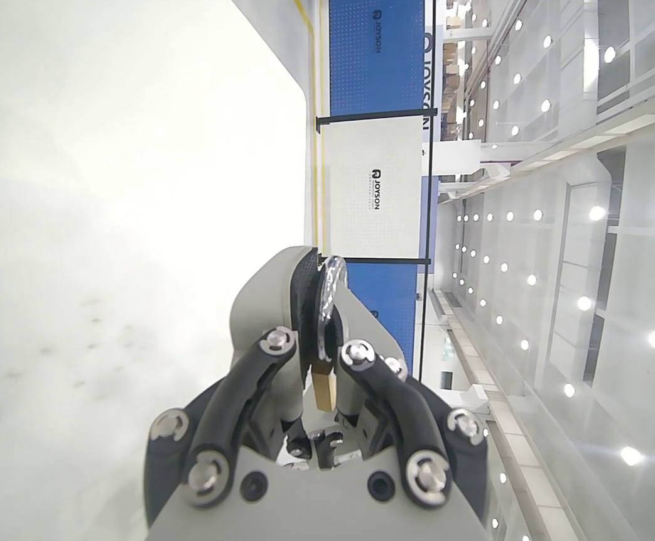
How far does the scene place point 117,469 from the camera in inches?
8.67

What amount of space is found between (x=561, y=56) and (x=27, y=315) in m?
11.28

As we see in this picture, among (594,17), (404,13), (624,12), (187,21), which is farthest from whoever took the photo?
(594,17)

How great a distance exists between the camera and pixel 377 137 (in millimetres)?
2952

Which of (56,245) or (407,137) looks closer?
(56,245)

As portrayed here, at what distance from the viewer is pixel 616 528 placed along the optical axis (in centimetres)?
558.3

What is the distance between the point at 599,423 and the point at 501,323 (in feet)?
13.43

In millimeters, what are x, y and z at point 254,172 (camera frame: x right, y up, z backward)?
(-101, 135, -415)

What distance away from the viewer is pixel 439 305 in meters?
11.67

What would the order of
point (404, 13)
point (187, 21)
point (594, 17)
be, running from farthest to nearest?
1. point (594, 17)
2. point (404, 13)
3. point (187, 21)

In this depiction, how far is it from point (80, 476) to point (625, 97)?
973.1cm

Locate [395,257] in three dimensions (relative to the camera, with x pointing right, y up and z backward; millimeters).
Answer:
(709, 130, -3161)

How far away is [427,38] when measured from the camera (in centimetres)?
265.4

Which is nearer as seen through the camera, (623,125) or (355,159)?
(355,159)

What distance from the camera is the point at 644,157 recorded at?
251.77 inches

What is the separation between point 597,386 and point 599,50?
803.8 cm

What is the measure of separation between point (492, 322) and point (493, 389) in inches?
90.78

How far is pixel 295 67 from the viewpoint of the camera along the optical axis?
2.39m

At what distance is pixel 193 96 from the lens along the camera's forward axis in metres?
0.28

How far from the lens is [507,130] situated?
9713 millimetres

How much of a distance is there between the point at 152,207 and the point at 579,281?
10.39m

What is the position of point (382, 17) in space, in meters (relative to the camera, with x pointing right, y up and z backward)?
(0.504, 2.312, -2.707)
